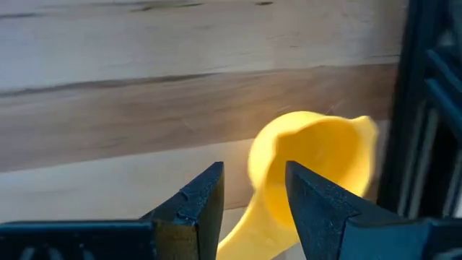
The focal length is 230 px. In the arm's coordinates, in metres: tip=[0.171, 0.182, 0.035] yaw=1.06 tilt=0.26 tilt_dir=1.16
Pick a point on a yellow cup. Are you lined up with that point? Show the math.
Yellow cup: at (310, 138)
Going straight down, the gripper lands at: (231, 133)
Error right in the image ≈ 0.050 m
Error up in the image ≈ -0.001 m
Image right, in the arm's axes = (cos(yaw), sin(yaw)) = (cos(1.06), sin(1.06)) = (0.489, 0.872)
Image up, in the arm's axes = (-sin(yaw), cos(yaw)) = (-0.872, 0.489)
Move = error right × image right + error up × image up = 0.050 × (0.489, 0.872) + (-0.001) × (-0.872, 0.489) = (0.025, 0.043) m
Goal = tip + move = (0.171, 0.182) + (0.025, 0.043) = (0.196, 0.225) m
Length of the move = √(0.025² + 0.043²) = 0.050 m
Lined up (within 0.02 m)? 0.050 ≥ 0.02, so no
